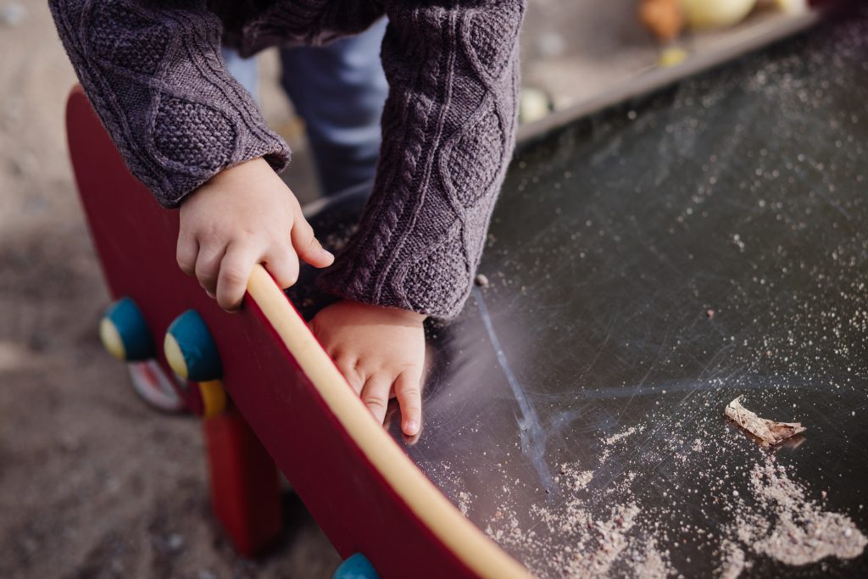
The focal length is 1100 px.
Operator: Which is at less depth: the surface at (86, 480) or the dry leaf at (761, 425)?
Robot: The dry leaf at (761, 425)
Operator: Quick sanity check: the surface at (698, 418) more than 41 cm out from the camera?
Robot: Yes
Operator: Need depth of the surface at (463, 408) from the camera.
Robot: ~51.8 cm
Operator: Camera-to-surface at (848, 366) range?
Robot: ~54.0 cm
